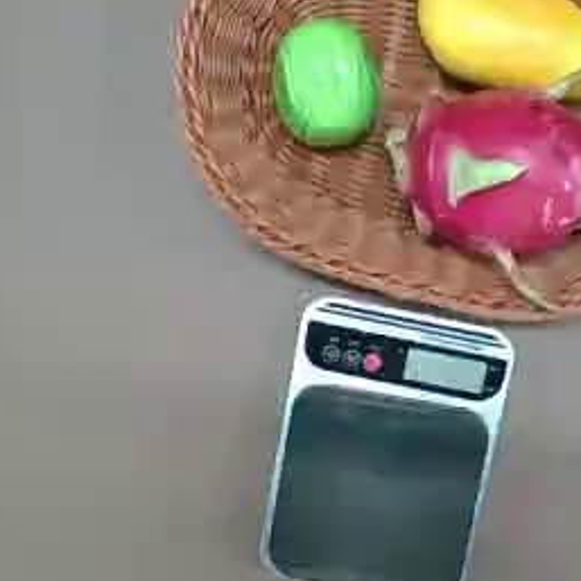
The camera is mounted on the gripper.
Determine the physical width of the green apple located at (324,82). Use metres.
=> 0.065 m
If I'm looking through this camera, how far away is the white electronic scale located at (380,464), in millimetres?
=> 612 mm
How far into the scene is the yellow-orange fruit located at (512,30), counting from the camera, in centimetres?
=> 52.4 cm
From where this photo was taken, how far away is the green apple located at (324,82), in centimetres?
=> 52.0 cm
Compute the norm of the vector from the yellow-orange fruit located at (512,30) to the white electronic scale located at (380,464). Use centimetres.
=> 29.4 cm
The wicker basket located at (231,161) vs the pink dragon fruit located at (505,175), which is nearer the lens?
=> the pink dragon fruit
